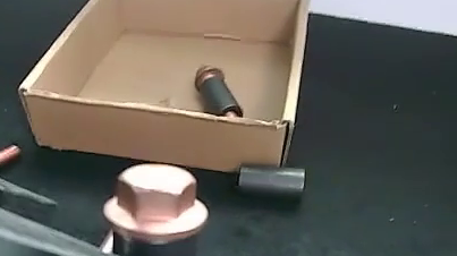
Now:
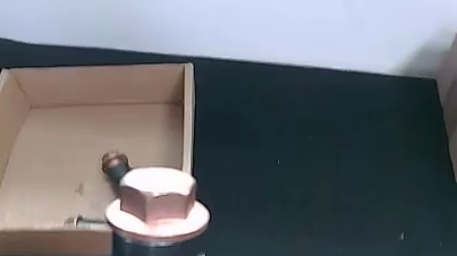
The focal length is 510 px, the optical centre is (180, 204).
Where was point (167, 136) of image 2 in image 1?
[270, 69]
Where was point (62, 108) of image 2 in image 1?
[160, 35]
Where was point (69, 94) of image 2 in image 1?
[170, 20]
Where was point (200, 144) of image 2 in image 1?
[307, 80]
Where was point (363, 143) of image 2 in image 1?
out of view
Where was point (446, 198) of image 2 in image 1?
out of view
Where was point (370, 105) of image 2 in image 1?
out of view
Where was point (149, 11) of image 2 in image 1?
out of view
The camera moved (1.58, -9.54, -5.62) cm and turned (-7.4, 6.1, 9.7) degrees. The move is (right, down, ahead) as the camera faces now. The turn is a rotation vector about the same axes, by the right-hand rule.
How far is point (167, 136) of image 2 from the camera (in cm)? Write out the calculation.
Match in image 1: (270, 69)
Lens distortion: small
Corrected for the turn = (270, 69) rotated by (7.4, -6.1, -9.7) degrees = (187, -12)
Parallax in y = -12 - 136 = -148 px
Pixels from centre = -12 - 204 = -216 px
Depth = (focal length * move down - pixels from centre * move ahead) / parallax = (510 * (-9.54) - (-216) * (-5.62)) / (-148) = (-4865.4 - 1213.92) / (-148) = -6079.32 / (-148) = 41.1 cm
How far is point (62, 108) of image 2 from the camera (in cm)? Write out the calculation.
Match in image 1: (160, 35)
Lens distortion: small
Corrected for the turn = (160, 35) rotated by (7.4, -6.1, -9.7) degrees = (67, -33)
Parallax in y = -33 - 108 = -141 px
Pixels from centre = -33 - 204 = -237 px
Depth = (focal length * move down - pixels from centre * move ahead) / parallax = (510 * (-9.54) - (-237) * (-5.62)) / (-141) = (-4865.4 - 1331.94) / (-141) = -6197.34 / (-141) = 44.0 cm
